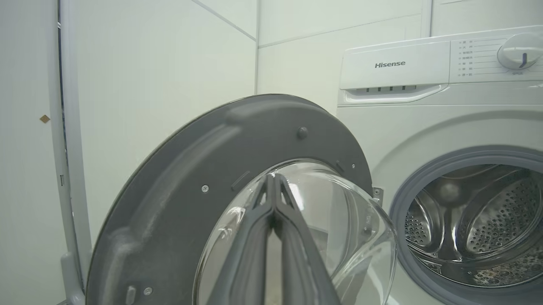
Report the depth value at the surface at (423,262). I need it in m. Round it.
0.43 m

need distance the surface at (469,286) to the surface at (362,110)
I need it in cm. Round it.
41 cm

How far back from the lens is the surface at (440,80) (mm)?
364 mm

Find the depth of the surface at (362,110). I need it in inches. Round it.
17 in

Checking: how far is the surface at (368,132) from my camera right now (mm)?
428 mm

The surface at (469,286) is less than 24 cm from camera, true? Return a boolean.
false

